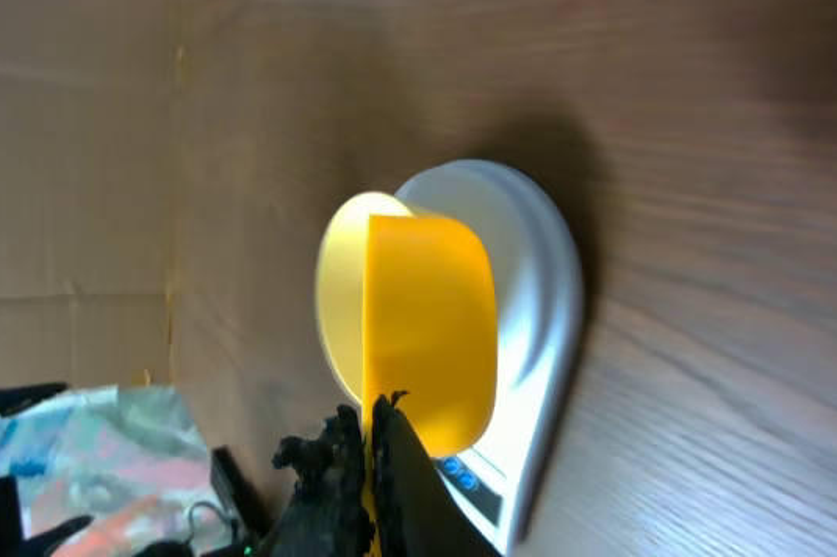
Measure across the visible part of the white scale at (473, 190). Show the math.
True span ≈ 20.5 cm
Edges: (477, 160), (530, 509)
Apparent span = sqrt((530 - 477)^2 + (509 - 160)^2) = 353 px
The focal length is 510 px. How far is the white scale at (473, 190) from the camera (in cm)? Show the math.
Depth = focal length * true span / apparent span = 510 * 20.5 / 353 = 29.6 cm
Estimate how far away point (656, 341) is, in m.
0.23
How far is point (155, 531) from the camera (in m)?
1.17
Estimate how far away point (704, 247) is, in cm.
21.4
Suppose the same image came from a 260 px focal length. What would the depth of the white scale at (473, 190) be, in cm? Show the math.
Depth = focal length * true span / apparent span = 260 * 20.5 / 353 = 15.1 cm
